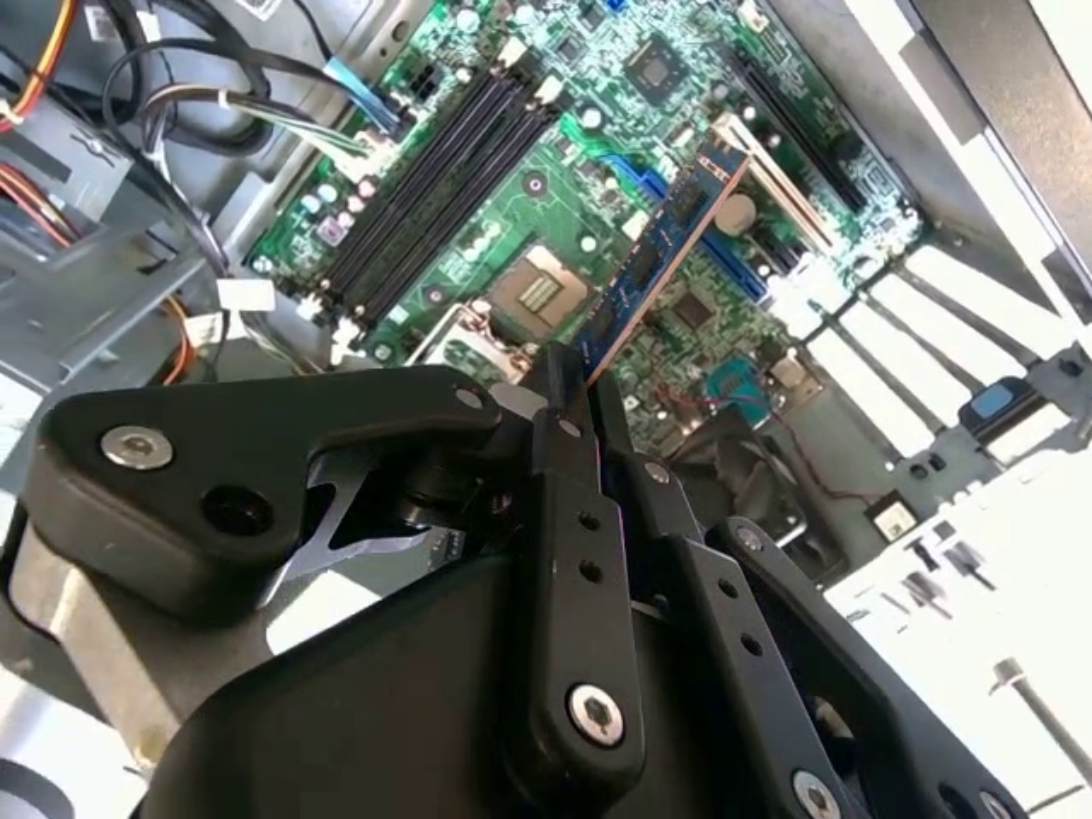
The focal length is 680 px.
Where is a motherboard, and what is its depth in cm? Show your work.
Pixel: (468, 239)
Edges: (399, 56), (782, 353)
Span in pixels = √((782 − 399)² + (353 − 56)²) = 485 px
True span ≈ 23.5 cm
Depth = focal length × true span / span in pixels = 680 × 23.5 / 485 = 32.9 cm
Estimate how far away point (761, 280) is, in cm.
34.4
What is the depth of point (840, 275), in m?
0.350
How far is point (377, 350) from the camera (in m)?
0.357
